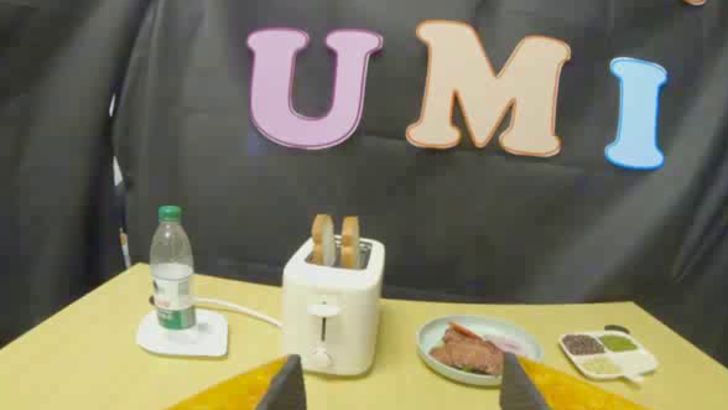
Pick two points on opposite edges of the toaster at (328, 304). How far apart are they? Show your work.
True span: about 12.4 cm
Edge pixels: (282, 300), (380, 310)
Apparent span = sqrt((380 - 282)^2 + (310 - 300)^2) = 99 px
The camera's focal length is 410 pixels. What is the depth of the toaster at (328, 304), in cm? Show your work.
Depth = focal length * true span / apparent span = 410 * 12.4 / 99 = 51.4 cm
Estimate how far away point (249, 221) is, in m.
0.873
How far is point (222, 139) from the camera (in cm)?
83.2
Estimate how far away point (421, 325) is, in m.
0.690
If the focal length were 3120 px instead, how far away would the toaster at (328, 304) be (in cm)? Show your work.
Depth = focal length * true span / apparent span = 3120 * 12.4 / 99 = 390.8 cm
